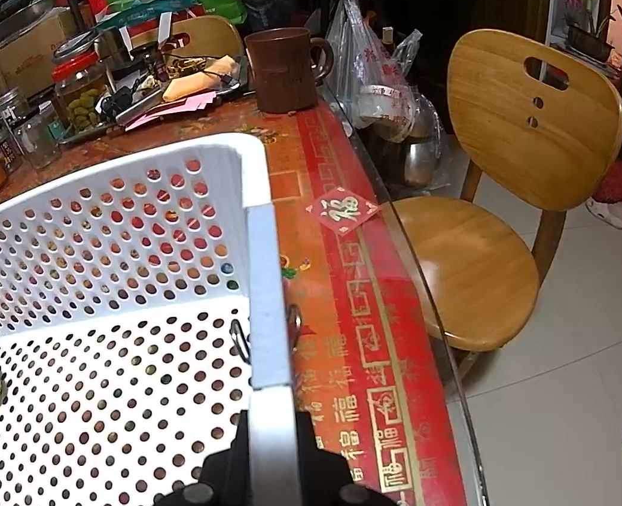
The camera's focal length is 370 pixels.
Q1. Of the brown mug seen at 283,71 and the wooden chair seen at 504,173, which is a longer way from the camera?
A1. The wooden chair

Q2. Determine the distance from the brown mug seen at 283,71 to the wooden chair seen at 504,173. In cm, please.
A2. Around 55.1 cm

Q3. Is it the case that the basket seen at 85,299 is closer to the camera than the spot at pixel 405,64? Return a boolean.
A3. True

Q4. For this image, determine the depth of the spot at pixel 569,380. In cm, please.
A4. Around 92.1 cm

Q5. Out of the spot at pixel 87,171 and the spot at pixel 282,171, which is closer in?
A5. The spot at pixel 87,171

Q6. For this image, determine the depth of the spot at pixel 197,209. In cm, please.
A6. Around 20.6 cm

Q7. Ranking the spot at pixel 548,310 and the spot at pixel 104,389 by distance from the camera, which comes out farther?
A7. The spot at pixel 548,310

